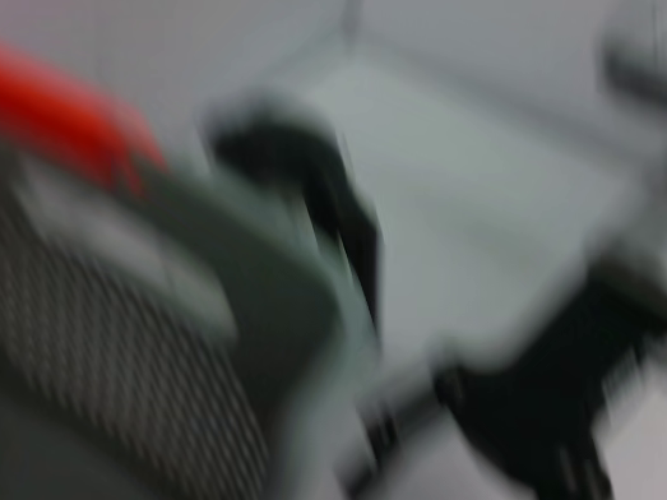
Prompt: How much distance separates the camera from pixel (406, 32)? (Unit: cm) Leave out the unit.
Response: 81.6

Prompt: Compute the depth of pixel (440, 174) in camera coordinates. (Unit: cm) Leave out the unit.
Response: 68.1

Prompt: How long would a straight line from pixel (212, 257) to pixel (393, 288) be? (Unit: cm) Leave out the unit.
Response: 27.1

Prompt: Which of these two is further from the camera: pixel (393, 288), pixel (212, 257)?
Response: pixel (393, 288)

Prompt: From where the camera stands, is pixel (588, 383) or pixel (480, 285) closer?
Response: pixel (588, 383)

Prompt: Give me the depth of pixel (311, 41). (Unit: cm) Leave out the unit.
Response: 78.9

